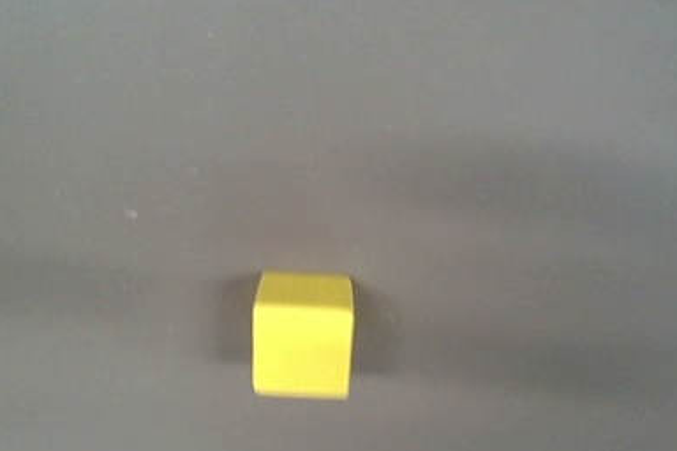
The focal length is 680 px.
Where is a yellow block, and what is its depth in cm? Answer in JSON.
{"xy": [302, 309], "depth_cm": 33.8}
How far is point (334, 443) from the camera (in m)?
0.430
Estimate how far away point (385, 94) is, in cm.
34.4
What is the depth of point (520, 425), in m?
0.426
